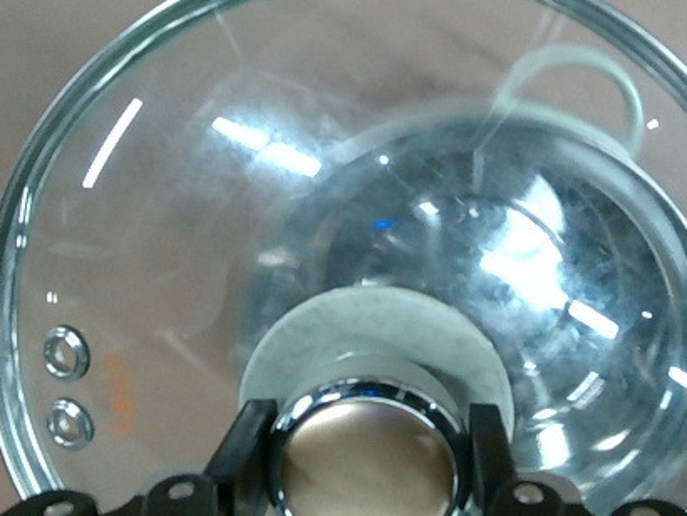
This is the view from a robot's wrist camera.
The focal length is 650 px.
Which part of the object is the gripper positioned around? The lid's knob
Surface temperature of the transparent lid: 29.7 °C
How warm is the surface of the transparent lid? 29.7 °C
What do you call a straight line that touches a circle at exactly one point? It is called a tangent.
Where along the depth axis is the knob at (367, 473), counting from the camera? Measure in cm. Digits only. 13.6
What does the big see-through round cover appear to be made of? Clear glass
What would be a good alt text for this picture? A clear round lid seen from above, with black gripper fingers on either side of its knob.
Estimate how far from the lens the spot at (292, 501) is. Measure in cm. Digits only. 13.8
the depth at the spot at (114, 444)? Measure in cm. Digits only. 21.6
Would you say the spot at (56, 268) or the spot at (528, 79) is farther from the camera? spot at (528, 79)
